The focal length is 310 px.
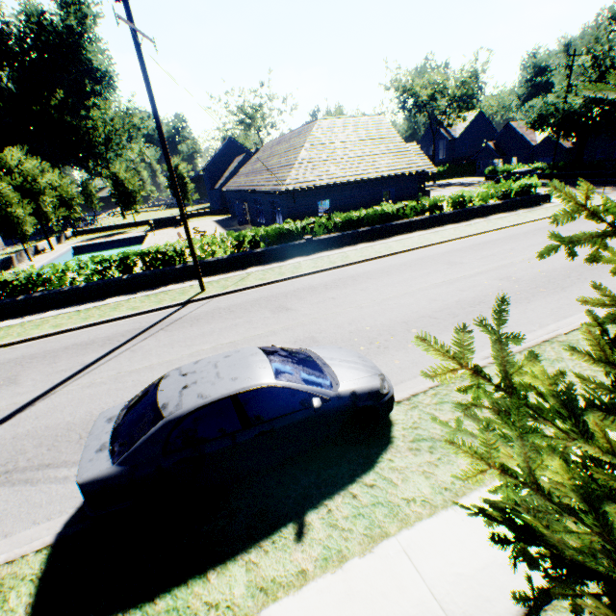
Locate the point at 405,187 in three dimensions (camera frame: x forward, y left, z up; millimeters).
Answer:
(22094, -7008, 8665)

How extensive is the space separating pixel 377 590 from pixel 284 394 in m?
2.45

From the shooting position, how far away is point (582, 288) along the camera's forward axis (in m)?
9.78

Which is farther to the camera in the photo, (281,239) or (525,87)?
(525,87)

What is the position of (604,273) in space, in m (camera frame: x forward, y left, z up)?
(10.59, -10.21, 1.18)

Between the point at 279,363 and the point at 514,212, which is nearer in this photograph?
the point at 279,363

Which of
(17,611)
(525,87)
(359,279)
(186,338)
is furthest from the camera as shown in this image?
(525,87)

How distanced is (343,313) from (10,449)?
8537 millimetres

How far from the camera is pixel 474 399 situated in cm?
157

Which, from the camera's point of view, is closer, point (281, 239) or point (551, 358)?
point (551, 358)

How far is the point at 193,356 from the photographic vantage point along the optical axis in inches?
340

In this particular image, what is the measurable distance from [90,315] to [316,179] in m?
14.5

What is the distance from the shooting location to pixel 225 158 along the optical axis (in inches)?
2143

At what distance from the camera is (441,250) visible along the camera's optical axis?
607 inches

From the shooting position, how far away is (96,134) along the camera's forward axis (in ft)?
172

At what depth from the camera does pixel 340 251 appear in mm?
17109

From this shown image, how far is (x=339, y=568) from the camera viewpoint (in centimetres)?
361

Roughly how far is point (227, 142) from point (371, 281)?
170 ft

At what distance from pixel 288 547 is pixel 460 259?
43.4 ft

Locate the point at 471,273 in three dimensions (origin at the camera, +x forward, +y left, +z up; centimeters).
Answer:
(1201, -636, 133)

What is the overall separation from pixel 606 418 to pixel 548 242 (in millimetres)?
17013

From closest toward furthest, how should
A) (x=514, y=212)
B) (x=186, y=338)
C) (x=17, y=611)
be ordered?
(x=17, y=611), (x=186, y=338), (x=514, y=212)

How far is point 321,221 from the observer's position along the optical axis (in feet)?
62.1
